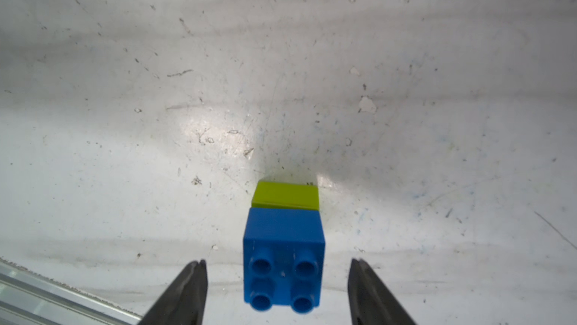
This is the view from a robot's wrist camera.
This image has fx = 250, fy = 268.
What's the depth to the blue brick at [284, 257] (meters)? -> 0.096 m.
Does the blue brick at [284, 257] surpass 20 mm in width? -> Yes.
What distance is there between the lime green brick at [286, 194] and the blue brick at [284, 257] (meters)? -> 0.031 m.
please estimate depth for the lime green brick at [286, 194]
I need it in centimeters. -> 12.2 cm.
